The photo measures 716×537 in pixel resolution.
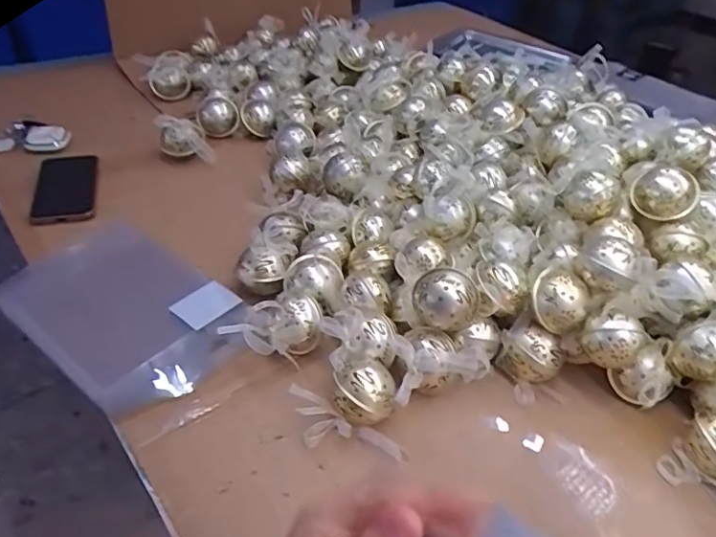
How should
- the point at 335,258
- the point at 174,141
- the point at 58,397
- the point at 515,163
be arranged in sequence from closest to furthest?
the point at 335,258 < the point at 515,163 < the point at 174,141 < the point at 58,397

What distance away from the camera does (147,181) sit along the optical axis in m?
0.851

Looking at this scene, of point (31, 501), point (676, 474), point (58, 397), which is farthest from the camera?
point (58, 397)

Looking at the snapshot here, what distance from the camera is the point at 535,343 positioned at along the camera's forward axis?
50.4 cm

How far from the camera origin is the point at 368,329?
502 mm

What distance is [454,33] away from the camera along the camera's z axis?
4.541 feet

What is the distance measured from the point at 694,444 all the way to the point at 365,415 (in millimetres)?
278

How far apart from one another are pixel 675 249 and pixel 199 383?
18.80 inches

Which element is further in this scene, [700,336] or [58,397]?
[58,397]

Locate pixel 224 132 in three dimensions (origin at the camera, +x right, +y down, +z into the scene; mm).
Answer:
(-212, -216, 890)

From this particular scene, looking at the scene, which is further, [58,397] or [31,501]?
[58,397]

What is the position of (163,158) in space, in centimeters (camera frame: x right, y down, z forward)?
(-28.2, -16.0, 81.7)

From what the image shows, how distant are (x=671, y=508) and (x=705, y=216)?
11.49 inches

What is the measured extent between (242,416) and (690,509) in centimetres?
37.9

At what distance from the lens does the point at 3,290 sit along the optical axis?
0.562 m

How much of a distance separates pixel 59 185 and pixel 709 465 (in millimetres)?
830

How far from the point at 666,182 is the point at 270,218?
0.417m

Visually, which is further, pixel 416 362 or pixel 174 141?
pixel 174 141

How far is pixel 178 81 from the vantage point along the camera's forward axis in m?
0.973

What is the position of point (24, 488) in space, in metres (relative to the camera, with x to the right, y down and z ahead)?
(-0.732, 0.484, 1.252)

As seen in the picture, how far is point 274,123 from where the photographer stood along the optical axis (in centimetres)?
86.4

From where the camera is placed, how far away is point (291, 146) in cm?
80.1

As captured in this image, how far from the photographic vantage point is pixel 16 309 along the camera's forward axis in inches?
21.96
